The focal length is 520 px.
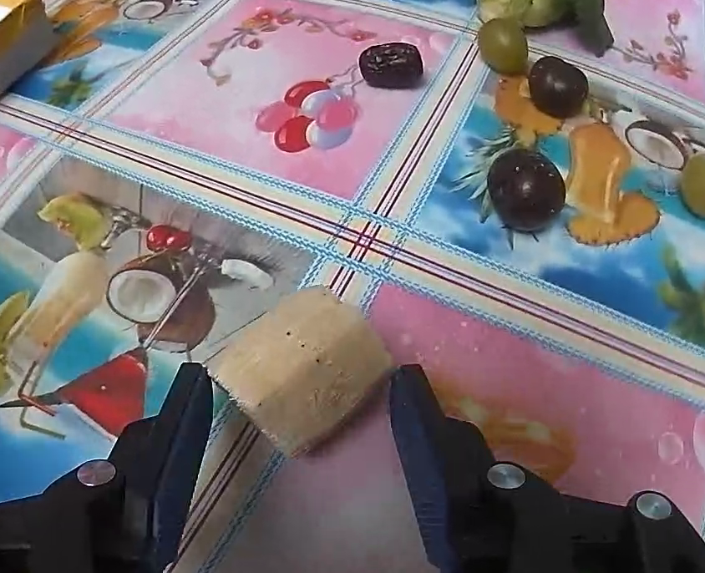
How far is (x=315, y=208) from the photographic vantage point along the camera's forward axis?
0.568 feet

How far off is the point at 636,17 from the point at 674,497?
0.889 feet

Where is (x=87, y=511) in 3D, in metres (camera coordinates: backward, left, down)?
(-0.066, 0.039, 0.036)

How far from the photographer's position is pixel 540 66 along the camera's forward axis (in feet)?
0.640

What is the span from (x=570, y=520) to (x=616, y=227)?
0.131 metres

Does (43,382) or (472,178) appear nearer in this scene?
(43,382)

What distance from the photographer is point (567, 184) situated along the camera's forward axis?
181 mm

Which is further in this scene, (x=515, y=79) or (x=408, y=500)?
(x=515, y=79)

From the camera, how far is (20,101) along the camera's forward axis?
0.214 meters

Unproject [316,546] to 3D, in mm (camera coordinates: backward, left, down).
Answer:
(-118, 7, 66)

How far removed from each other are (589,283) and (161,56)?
22.1cm

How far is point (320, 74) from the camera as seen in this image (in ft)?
0.704

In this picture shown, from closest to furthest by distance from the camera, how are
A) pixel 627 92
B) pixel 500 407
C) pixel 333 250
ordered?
pixel 500 407 → pixel 333 250 → pixel 627 92

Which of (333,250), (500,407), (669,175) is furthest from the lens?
(669,175)

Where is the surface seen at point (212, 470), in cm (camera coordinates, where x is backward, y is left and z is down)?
(-12.7, 3.6, 5.0)

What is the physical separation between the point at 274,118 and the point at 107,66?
0.108 m

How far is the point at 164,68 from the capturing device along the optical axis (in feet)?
0.727

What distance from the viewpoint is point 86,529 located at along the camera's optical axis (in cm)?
6.2

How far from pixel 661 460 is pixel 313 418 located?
10.3 centimetres

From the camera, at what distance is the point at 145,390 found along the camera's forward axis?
0.455ft

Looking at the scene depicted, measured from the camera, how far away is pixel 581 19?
214 millimetres

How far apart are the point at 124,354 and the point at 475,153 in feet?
0.470

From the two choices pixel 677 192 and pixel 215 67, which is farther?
pixel 215 67
